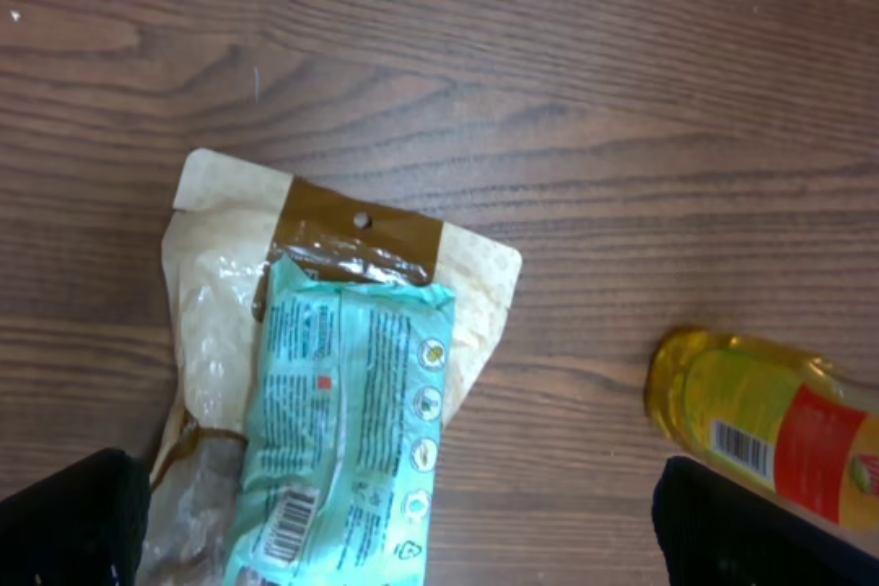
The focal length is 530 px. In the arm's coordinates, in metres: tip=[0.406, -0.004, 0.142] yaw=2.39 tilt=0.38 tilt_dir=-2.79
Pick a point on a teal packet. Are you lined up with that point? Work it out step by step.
Teal packet: pixel (329, 529)
Spot straight below the gripper: (341, 349)
Offset right in the picture ≈ -0.006 m
Offset up in the picture ≈ -0.066 m
Picture right, in the arm's axes = (cos(yaw), sin(yaw)) = (cos(2.39), sin(2.39)) = (-0.731, 0.683)
Picture up, in the arm's axes = (-sin(yaw), cos(yaw)) = (-0.683, -0.731)
Move = offset right * picture right + offset up * picture up = -0.006 * (-0.731, 0.683) + (-0.066) * (-0.683, -0.731) = (0.049, 0.044) m
New position = tip + move = (0.406, -0.004) + (0.049, 0.044) = (0.455, 0.040) m
Length of the move = sqrt(0.049^2 + 0.044^2) = 0.066 m
Lined up (within 0.02 m)? 0.066 >= 0.02, so no
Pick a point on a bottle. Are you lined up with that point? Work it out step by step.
Bottle: pixel (777, 422)
Spot straight below the gripper: (341, 349)
Offset right in the picture ≈ 0.175 m
Offset up in the picture ≈ -0.031 m
Picture right, in the arm's axes = (cos(yaw), sin(yaw)) = (cos(2.39), sin(2.39)) = (-0.731, 0.683)
Picture up, in the arm's axes = (-sin(yaw), cos(yaw)) = (-0.683, -0.731)
Move = offset right * picture right + offset up * picture up = 0.175 * (-0.731, 0.683) + (-0.031) * (-0.683, -0.731) = (-0.107, 0.142) m
New position = tip + move = (0.406, -0.004) + (-0.107, 0.142) = (0.299, 0.138) m
Length of the move = sqrt((-0.107)^2 + 0.142^2) = 0.178 m
Lined up (within 0.02 m)? 0.178 >= 0.02, so no
